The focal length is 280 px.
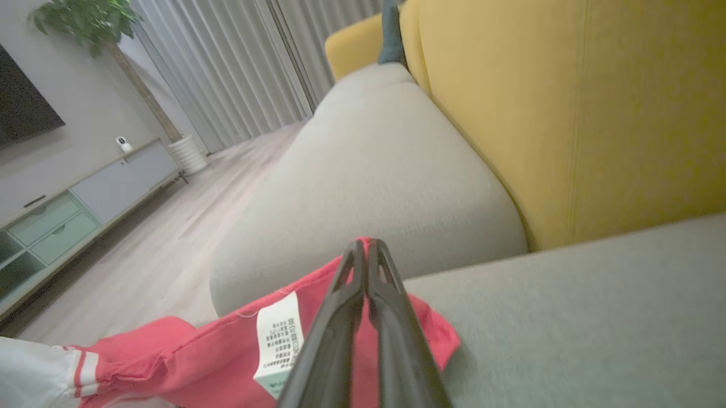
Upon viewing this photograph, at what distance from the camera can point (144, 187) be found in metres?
2.326

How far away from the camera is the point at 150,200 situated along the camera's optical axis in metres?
2.788

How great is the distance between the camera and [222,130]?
3.605 meters

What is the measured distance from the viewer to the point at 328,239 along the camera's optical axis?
0.452 metres

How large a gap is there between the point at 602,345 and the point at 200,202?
2443 millimetres

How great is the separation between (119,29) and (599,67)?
11.814ft

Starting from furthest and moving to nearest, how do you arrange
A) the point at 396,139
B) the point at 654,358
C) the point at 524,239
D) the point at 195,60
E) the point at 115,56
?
the point at 195,60 > the point at 115,56 > the point at 396,139 > the point at 524,239 > the point at 654,358

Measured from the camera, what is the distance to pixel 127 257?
173.1cm

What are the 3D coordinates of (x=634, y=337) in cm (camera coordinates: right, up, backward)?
(17.2, -7.0, -16.9)

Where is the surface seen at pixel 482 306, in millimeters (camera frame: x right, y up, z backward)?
(98, -66, -229)

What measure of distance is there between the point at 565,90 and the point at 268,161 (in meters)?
2.392

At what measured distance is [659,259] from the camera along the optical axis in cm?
21.0

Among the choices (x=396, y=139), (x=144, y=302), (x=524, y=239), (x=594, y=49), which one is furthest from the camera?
(x=144, y=302)

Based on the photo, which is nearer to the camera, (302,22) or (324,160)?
(324,160)

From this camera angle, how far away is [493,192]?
1.391ft

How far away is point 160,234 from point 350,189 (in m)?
1.901

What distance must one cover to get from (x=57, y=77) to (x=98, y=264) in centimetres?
166.4

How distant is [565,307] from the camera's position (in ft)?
0.664

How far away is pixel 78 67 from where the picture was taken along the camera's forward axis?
7.513 feet

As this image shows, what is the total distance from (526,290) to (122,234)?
283.7 centimetres

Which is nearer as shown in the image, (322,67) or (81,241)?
(81,241)

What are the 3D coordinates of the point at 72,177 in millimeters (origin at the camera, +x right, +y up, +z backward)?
(-2299, 389, -2105)

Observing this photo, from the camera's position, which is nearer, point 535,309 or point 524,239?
point 535,309
